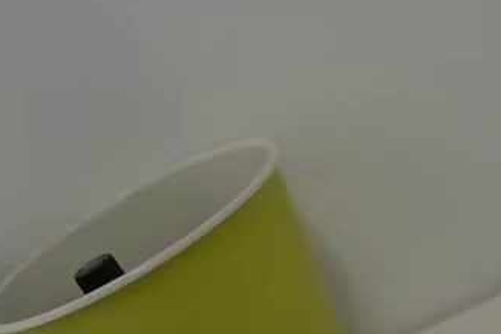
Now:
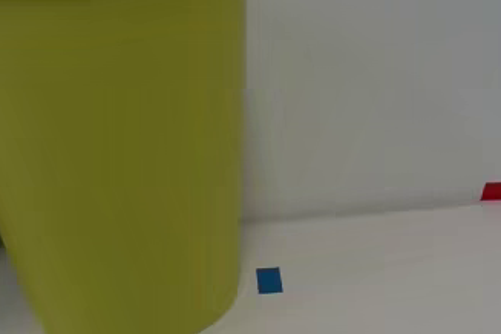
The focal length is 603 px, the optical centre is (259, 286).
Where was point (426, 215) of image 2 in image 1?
out of view
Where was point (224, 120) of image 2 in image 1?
[312, 311]
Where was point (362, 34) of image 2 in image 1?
[412, 143]
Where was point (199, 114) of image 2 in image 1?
[287, 322]
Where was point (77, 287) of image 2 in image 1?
out of view
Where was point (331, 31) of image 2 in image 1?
[380, 153]
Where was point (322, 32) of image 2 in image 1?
[372, 159]
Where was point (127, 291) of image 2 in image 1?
out of view
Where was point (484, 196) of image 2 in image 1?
out of view
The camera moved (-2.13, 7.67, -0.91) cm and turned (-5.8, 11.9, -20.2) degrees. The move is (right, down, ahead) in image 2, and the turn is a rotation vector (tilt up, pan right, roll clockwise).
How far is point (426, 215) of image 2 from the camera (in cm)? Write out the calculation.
Same point in image 1: out of view, so can't triangulate
Estimated depth ≈ 56.6 cm
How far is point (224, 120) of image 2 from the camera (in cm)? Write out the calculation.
Same point in image 1: (312, 311)
Lens distortion: small
Without the rotation = (312, 311) rotated by (5.8, -11.9, 20.2) degrees = (188, 246)
Disparity in y = 246 − 120 = 126 px
Pixels from centre = 246 − 286 = -40 px
Depth = (focal length × move down − pixels from centre × move ahead) / disparity = (603 × 7.67 − (-40) × (-0.91)) / 126 = (4625.01 − 36.4) / 126 = 4588.61 / 126 = 36.4 cm
